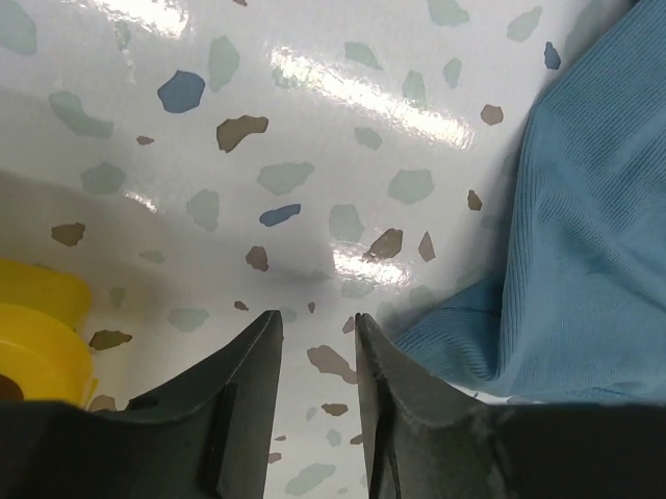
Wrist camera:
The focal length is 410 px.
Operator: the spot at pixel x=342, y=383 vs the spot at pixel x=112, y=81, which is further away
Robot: The spot at pixel x=342, y=383.
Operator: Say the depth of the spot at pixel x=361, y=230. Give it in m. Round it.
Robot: 0.17 m.
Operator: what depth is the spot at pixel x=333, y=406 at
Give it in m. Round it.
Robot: 0.20 m.
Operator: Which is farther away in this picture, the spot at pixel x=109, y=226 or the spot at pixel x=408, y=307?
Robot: The spot at pixel x=408, y=307.
